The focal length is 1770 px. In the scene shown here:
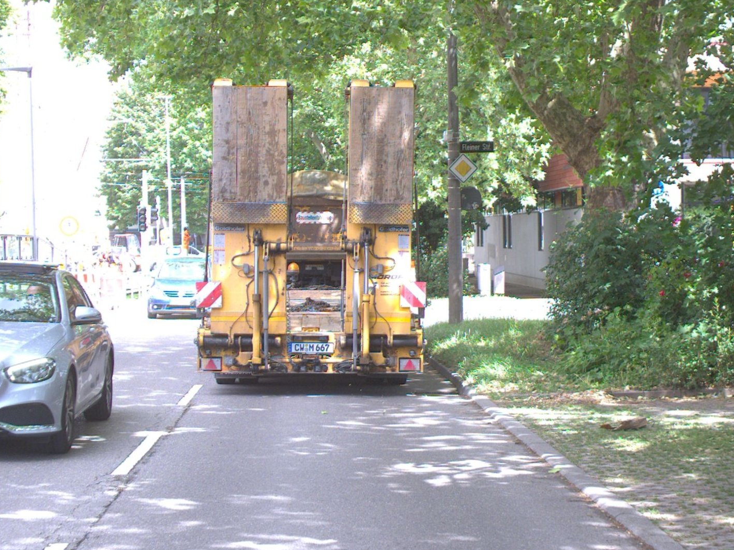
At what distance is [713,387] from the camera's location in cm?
1858

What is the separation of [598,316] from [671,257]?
128cm

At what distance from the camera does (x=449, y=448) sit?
49.3 ft

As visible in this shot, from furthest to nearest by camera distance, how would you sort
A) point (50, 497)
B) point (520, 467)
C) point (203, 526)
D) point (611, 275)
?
1. point (611, 275)
2. point (520, 467)
3. point (50, 497)
4. point (203, 526)

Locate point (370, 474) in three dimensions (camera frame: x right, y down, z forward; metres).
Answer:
(0.02, 1.46, 13.08)

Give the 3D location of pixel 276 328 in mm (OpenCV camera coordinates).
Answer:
(-982, 574, 19287)

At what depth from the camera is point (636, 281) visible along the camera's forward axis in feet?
73.3

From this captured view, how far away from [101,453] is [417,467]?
2660 mm

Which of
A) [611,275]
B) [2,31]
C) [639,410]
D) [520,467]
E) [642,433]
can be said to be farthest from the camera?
[2,31]

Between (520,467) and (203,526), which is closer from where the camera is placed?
(203,526)

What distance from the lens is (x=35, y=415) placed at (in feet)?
44.9

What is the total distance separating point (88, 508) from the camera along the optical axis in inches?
440

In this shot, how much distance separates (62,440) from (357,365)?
5.93 m

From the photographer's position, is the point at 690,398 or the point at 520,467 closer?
the point at 520,467

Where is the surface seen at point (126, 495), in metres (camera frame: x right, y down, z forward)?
(-1.60, 1.46, 11.77)

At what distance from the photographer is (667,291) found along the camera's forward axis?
1987cm

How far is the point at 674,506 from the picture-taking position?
438 inches

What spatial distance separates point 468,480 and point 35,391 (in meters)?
3.46

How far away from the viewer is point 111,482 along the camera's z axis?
12.4m

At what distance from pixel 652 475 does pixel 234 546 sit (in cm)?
403

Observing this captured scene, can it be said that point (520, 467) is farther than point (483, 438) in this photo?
No

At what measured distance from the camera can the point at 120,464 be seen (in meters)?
13.6

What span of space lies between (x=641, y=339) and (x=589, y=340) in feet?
9.10
